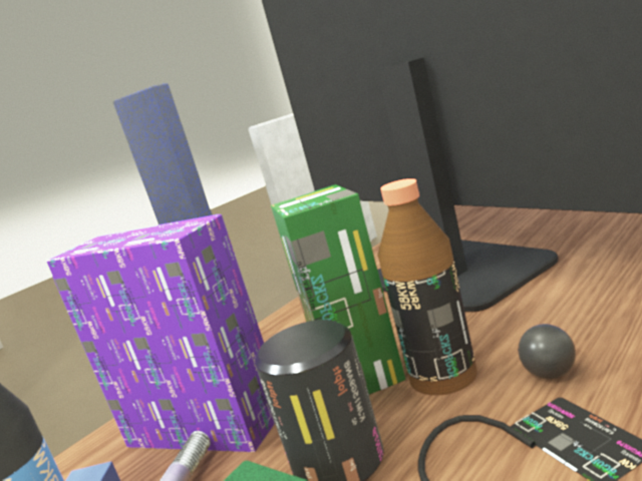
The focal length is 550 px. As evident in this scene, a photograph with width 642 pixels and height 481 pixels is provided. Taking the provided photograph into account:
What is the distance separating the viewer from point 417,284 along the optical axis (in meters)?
0.451

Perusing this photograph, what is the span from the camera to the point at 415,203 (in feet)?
1.495

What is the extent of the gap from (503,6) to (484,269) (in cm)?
31.3

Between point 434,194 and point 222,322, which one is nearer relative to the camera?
point 222,322

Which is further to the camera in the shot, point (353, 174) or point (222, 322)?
point (353, 174)

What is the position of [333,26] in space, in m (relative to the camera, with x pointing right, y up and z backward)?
(0.017, 0.290, -0.742)

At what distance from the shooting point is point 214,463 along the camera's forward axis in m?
0.479

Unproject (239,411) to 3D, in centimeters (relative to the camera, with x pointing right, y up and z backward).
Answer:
(-6.9, -14.5, -46.6)

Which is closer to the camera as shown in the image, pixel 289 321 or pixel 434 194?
pixel 434 194

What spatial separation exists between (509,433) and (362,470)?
114 millimetres

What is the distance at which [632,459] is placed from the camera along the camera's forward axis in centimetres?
35.5

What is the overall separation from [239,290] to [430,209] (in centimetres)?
29.6

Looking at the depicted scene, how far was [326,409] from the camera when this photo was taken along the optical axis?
0.379 m

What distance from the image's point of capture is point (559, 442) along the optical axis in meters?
0.387

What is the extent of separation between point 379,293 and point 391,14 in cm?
35.3

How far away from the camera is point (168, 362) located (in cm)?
47.7

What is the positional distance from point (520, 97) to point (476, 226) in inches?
14.33

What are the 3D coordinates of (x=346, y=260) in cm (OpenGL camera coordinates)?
(2.2, -1.7, -47.8)

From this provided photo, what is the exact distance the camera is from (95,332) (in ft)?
1.633

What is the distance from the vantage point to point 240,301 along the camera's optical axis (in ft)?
1.592

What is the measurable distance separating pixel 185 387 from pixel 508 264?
42.2cm

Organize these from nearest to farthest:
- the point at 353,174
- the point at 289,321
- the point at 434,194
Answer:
the point at 434,194
the point at 289,321
the point at 353,174

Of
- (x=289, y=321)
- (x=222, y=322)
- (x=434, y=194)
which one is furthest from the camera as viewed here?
(x=289, y=321)
